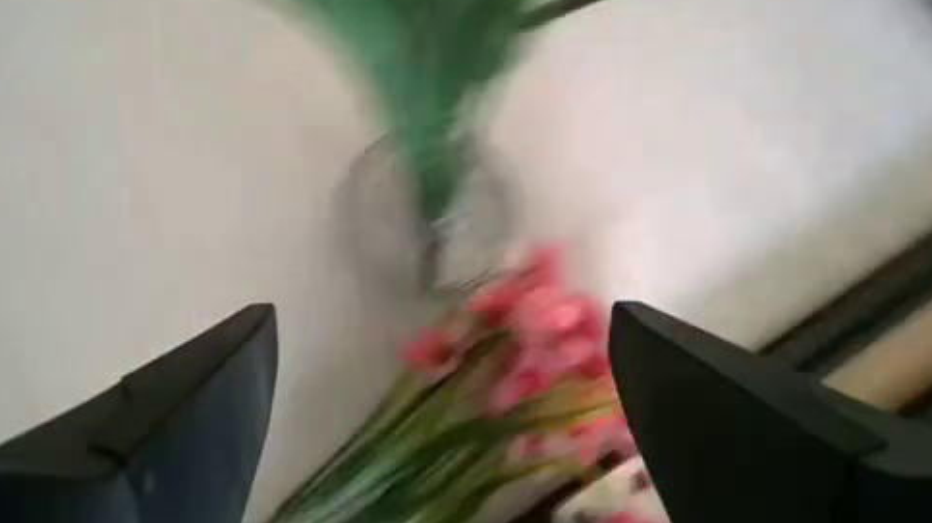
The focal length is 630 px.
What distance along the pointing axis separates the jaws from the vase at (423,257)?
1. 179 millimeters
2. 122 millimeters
1

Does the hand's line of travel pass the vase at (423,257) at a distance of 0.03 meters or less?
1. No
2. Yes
1

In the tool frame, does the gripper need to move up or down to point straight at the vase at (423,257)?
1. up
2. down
2

